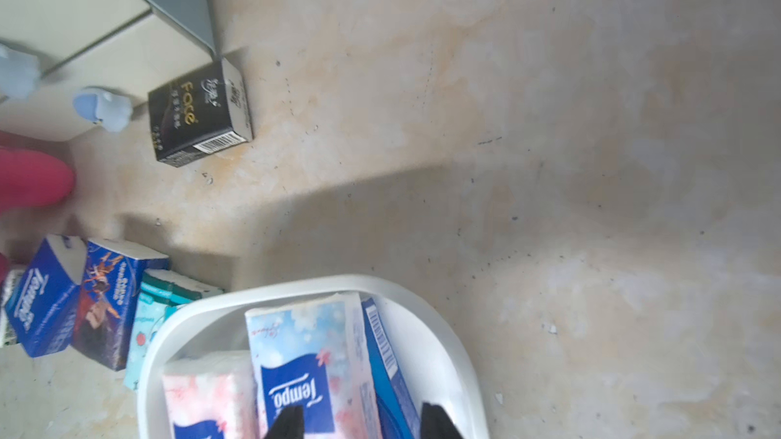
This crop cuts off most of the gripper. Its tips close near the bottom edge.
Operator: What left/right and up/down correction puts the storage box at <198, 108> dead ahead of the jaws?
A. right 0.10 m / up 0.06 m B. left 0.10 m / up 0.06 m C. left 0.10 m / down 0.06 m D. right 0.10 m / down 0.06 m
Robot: B
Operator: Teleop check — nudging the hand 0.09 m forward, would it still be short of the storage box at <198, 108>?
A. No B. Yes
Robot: B
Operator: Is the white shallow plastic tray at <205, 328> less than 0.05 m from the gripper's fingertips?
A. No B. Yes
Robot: A
